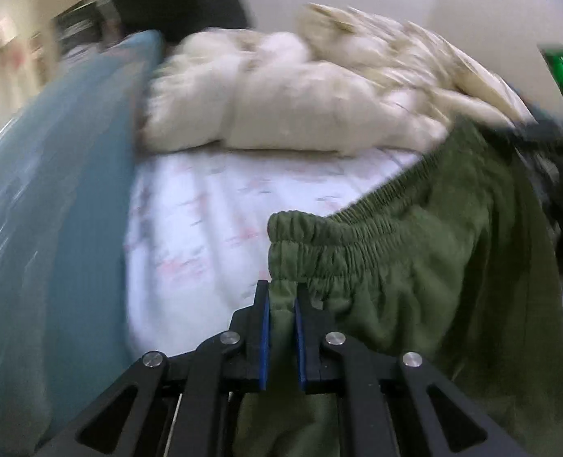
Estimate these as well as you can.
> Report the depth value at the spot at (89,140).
~15.9 centimetres
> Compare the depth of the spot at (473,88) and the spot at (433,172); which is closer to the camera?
the spot at (433,172)
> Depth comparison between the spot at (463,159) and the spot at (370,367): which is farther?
the spot at (463,159)
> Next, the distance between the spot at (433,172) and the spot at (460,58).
~61.3 centimetres
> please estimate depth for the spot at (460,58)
~44.0 centimetres
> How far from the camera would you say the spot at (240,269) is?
~26.2 centimetres
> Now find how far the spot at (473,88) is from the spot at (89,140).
~79.6 centimetres
